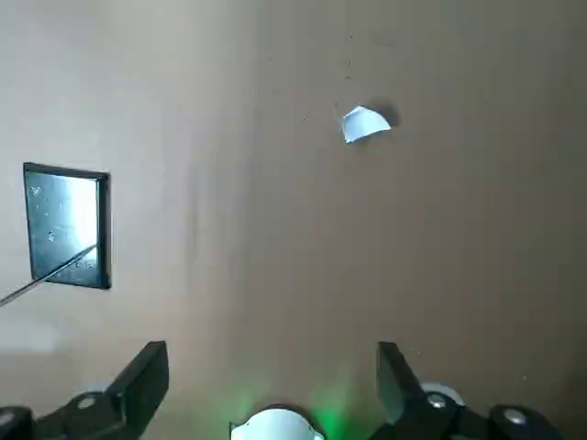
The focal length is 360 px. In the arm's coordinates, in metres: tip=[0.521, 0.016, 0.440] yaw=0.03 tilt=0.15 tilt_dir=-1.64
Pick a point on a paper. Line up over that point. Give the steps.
Paper: pixel (361, 123)
Spot straight below the gripper: (294, 185)
Error right in the picture ≈ 0.104 m
Error up in the picture ≈ 0.096 m
Picture right, in the arm's axes = (cos(yaw), sin(yaw)) = (cos(0.03), sin(0.03)) = (1.000, 0.030)
Picture up, in the arm's axes = (-sin(yaw), cos(yaw)) = (-0.030, 1.000)
Move = error right × picture right + error up × picture up = 0.104 × (1.000, 0.030) + 0.096 × (-0.030, 1.000) = (0.101, 0.099) m
Target = tip + move = (0.521, 0.016) + (0.101, 0.099) = (0.622, 0.115) m
Distance to move = √(0.101² + 0.099²) = 0.141 m
Lined up to begin with (within 0.02 m)? 0.141 ≥ 0.02, so no
